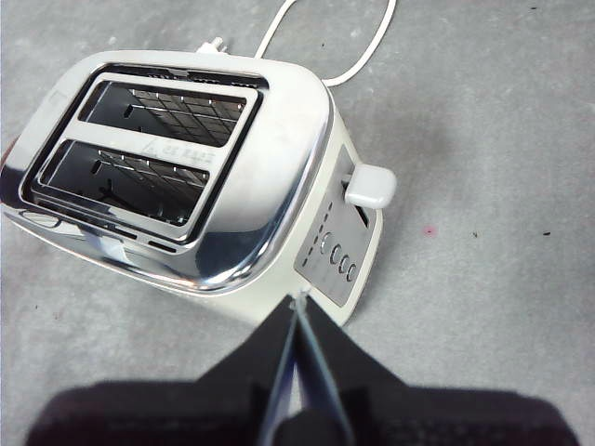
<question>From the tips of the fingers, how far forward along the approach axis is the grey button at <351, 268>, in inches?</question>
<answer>About 7 in</answer>
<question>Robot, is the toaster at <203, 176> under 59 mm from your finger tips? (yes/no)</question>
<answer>No</answer>
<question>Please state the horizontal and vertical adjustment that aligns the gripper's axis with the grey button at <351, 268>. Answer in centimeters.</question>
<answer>Right by 4 cm; down by 7 cm</answer>
